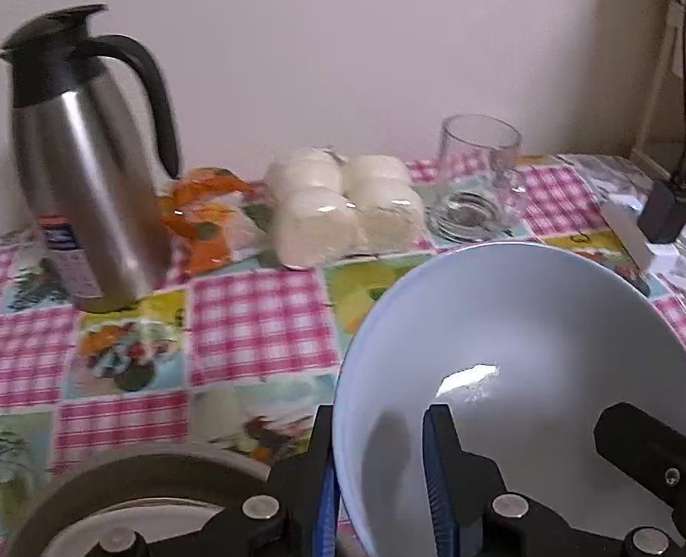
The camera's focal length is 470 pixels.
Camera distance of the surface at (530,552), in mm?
Around 62mm.
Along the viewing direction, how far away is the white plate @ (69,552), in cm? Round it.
It's 20cm away.
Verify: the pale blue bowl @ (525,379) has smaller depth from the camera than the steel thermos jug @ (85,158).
Yes
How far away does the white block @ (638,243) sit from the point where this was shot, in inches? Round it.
Around 18in.
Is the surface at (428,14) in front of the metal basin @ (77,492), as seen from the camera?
No
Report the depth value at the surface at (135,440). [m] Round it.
That's 0.32m.
